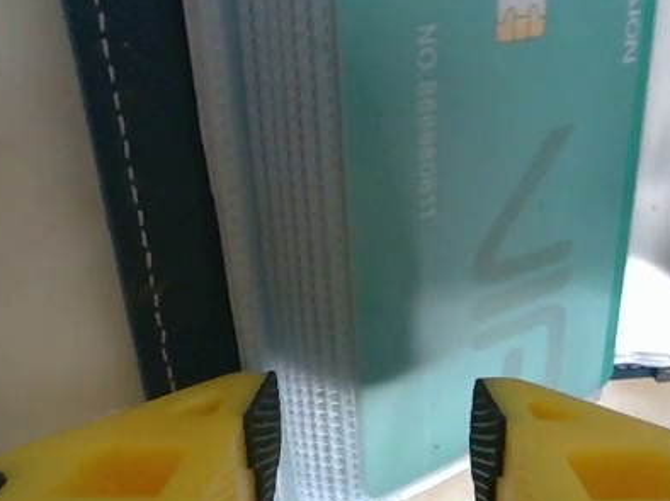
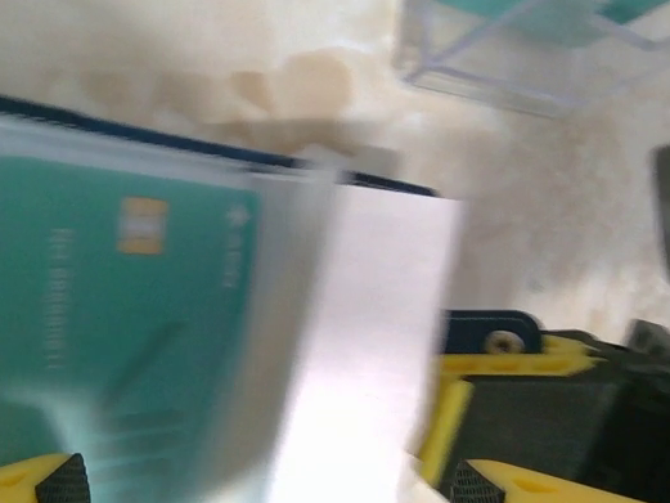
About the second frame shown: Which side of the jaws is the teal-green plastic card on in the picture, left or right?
left
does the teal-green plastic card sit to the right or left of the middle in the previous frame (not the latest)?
right
